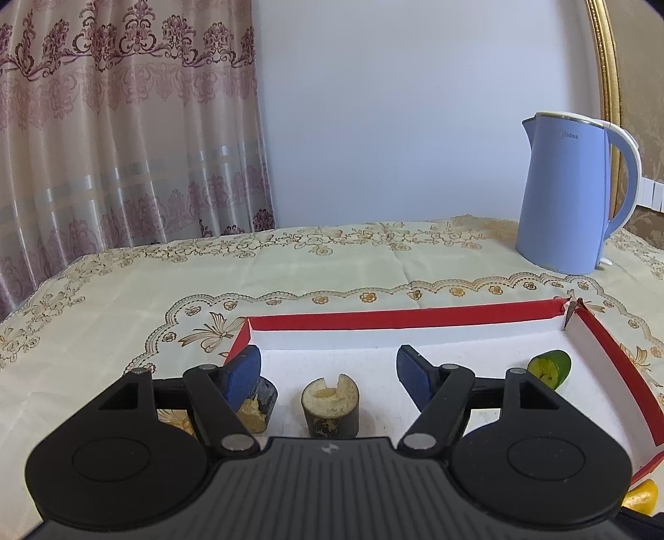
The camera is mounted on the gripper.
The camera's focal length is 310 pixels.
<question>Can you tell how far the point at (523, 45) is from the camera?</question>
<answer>Relative to the camera, the point at (523, 45) sits at a depth of 61.1 cm.</answer>
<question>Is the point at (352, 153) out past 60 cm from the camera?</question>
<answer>yes</answer>
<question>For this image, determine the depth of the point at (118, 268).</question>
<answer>The camera sees the point at (118, 268) at a depth of 46.3 cm.</answer>
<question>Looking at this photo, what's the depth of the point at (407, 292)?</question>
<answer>Along the camera's viewing axis, the point at (407, 292) is 33.9 cm out.</answer>
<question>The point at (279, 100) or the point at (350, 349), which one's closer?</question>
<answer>Comparing the point at (350, 349) with the point at (279, 100), the nearer to the camera is the point at (350, 349).</answer>
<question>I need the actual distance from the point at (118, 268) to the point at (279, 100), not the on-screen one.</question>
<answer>The distance of the point at (118, 268) from the point at (279, 100) is about 91.5 cm.</answer>
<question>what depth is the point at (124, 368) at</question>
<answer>The point at (124, 368) sits 24.5 cm from the camera.</answer>
